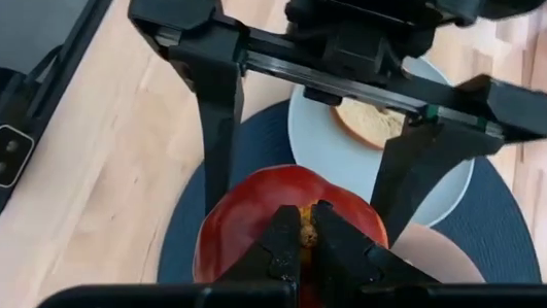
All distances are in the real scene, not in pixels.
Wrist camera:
Q: Judging from the image, how far is pixel [497, 40] from pixel [287, 154]? Roughly is fine. Say it as you would aloud.
A: Thirty-two centimetres
Q: How far is pixel [497, 40] from me, looking through this camera? Roughly is fine. Say it as you would aloud.
A: Forty-two centimetres
Q: If you measured straight from pixel [475, 91] to pixel [179, 217] with a ruler, what would you get? Roughly is fine. Say it as you would aloud.
A: Twenty-four centimetres
Q: Which is further off, pixel [179, 217] or pixel [257, 181]?
A: Pixel [179, 217]
Q: Tell me the distance from the viewpoint to pixel [287, 154]. Roughly is fine. Say it as you would aloud.
A: Thirty-two centimetres
Q: Give me the depth of pixel [475, 91]. Roughly is fine. Say it as you would aloud.
A: Fourteen centimetres
Q: distance camera pixel [200, 26]
Roughly is fine. Say it as you would aloud.
A: Thirteen centimetres
Q: Tell me the distance from the camera to pixel [165, 254]. Roughly is fine. Say it as you would aloud.
A: Twenty-eight centimetres
